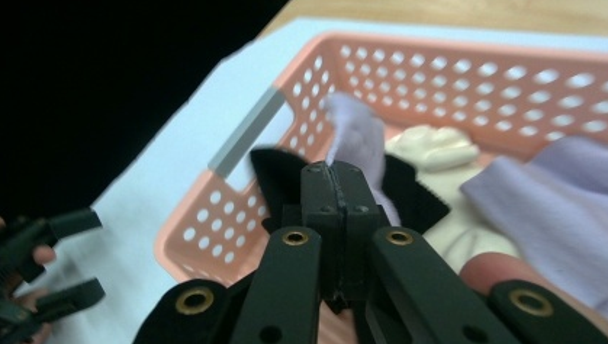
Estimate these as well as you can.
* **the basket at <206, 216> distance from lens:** 222 mm
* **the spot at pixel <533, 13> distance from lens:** 309 mm
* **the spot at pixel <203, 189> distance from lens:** 212 mm
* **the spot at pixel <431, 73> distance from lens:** 216 mm
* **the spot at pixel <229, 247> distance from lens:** 241 mm
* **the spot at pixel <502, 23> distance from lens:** 317 mm
